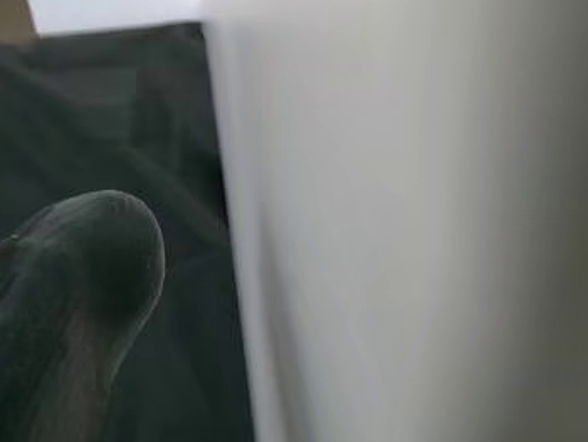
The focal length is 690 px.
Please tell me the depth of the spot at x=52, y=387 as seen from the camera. Depth: 67 millimetres.
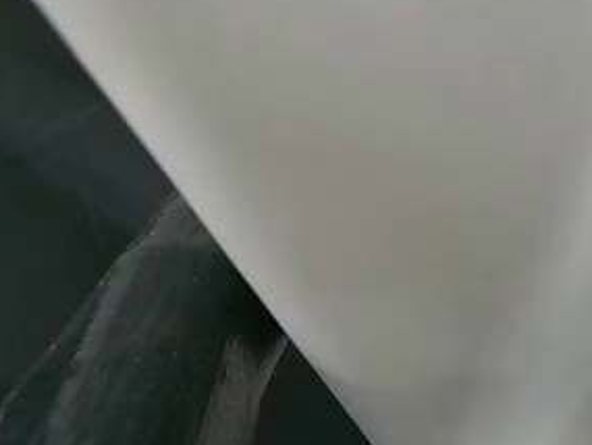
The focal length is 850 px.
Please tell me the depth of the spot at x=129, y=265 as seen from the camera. Depth: 72 millimetres.
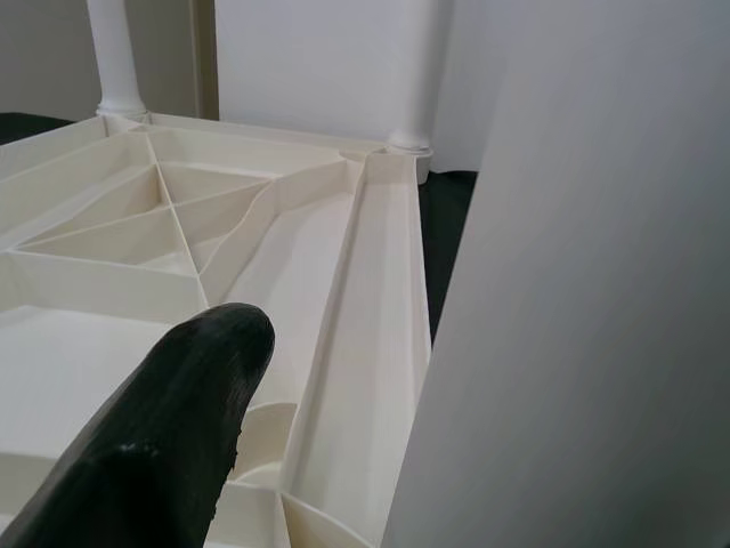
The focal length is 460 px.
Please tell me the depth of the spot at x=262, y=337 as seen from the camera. Depth: 91 millimetres.
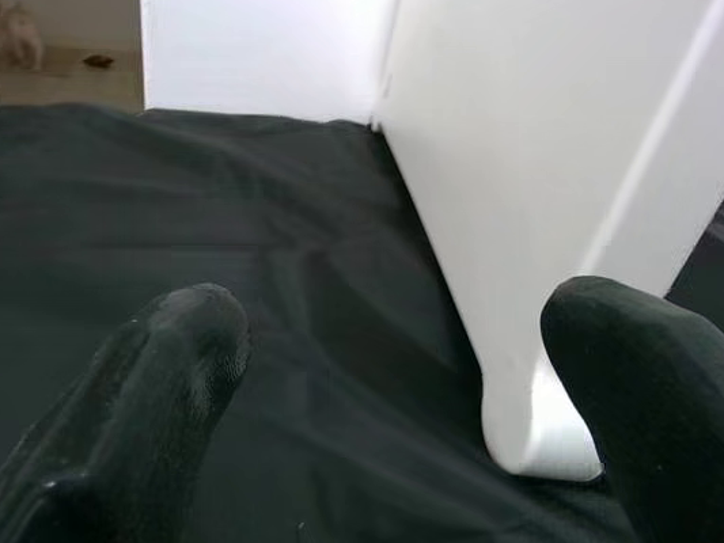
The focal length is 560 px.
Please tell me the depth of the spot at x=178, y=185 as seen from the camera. Depth: 437 millimetres.
